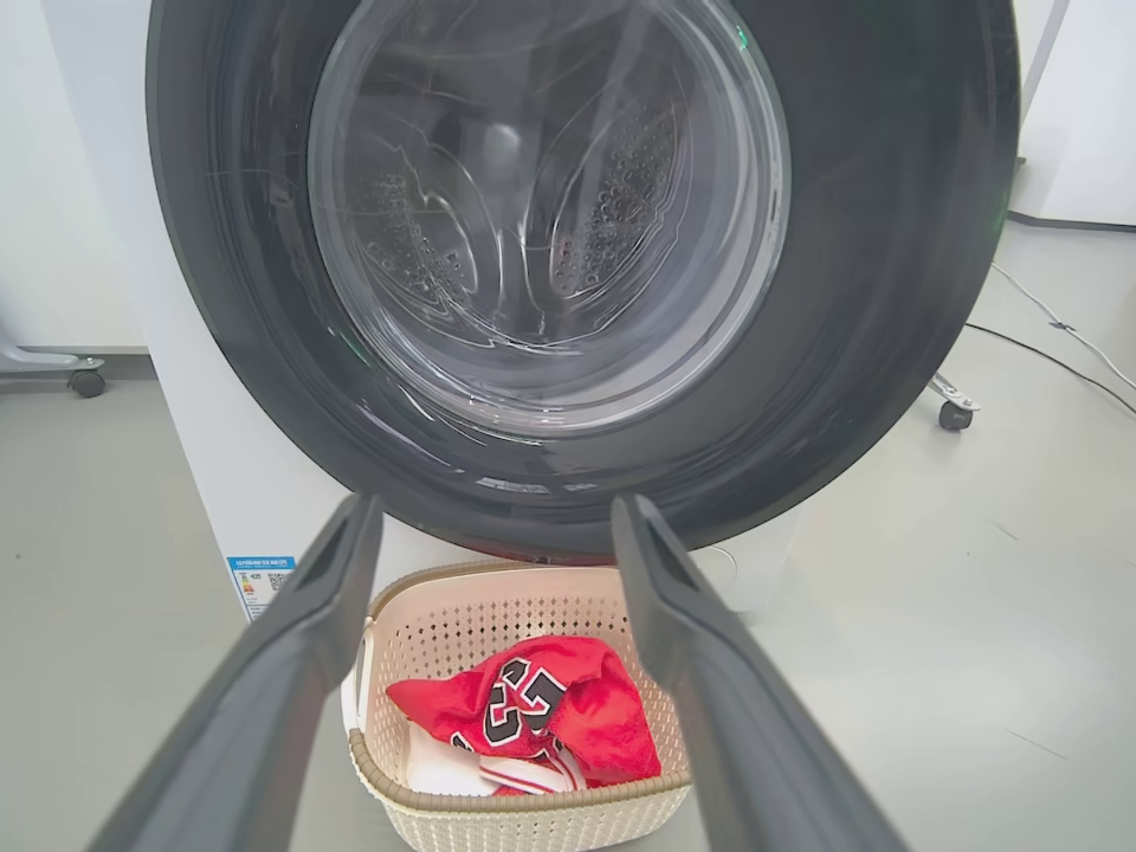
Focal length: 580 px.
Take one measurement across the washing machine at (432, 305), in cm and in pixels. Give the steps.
Physical size ≈ 53.6 cm
Opposite edges: (134, 305), (970, 305)
Apparent size = 970 - 134 = 836 px
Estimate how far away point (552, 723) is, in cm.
43.9
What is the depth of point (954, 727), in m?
0.577
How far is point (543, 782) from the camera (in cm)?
45.1
